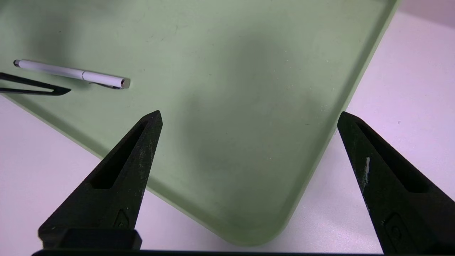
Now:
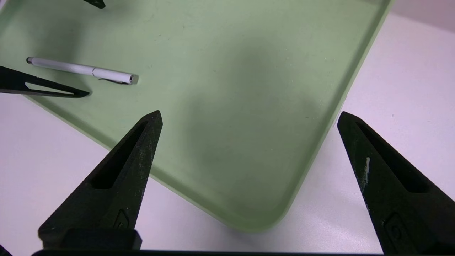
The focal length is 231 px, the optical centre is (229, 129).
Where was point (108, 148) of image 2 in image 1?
[98, 156]
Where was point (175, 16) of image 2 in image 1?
[169, 15]
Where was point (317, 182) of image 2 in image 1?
[320, 192]
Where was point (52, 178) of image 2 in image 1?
[41, 187]
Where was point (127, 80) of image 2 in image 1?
[118, 84]
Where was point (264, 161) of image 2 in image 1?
[263, 169]
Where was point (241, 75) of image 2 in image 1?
[239, 78]
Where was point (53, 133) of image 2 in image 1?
[42, 140]
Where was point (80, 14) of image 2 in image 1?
[68, 14]
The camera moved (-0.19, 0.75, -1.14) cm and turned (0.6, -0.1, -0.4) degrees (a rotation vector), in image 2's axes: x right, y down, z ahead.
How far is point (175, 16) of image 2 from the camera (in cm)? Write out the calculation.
Same point in image 1: (169, 15)
Lens distortion: small
Without the rotation = (169, 15) rotated by (-0.6, 0.1, 0.4) degrees = (171, 18)
Parallax in x = 171 − 175 = -4 px, too small to triangulate
Depth ≈ 23.4 cm
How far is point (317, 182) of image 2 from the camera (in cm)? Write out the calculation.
Same point in image 1: (320, 192)
Lens distortion: small
Without the rotation = (320, 192) rotated by (-0.6, 0.1, 0.4) degrees = (320, 195)
Parallax in y = 195 − 182 = 13 px
Pixels from centre = 195 − 129 = 66 px
Depth = (focal length × move down − pixels from centre × move ahead) ÷ parallax = (231 × 0.75 − 66 × (-1.14)) ÷ 13 = (173.25 − (-75.24)) ÷ 13 = 248.49 ÷ 13 = 19.1 cm
